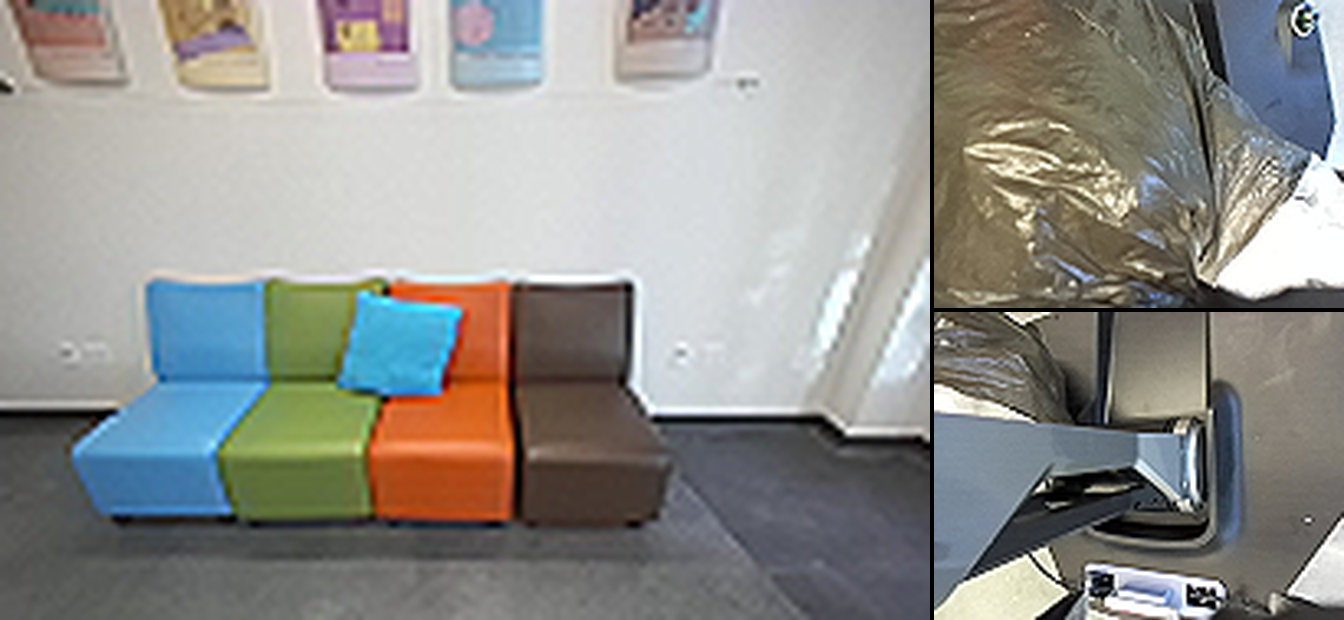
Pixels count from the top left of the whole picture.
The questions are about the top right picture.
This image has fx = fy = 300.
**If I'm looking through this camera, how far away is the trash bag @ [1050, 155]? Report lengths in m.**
0.120 m

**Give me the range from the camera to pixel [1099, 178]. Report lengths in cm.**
11.9 cm

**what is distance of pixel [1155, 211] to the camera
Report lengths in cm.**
12.0 cm

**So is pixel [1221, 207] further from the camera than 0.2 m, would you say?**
Nope

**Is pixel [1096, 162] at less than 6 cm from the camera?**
Nope

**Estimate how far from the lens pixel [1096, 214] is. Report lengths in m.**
0.117 m

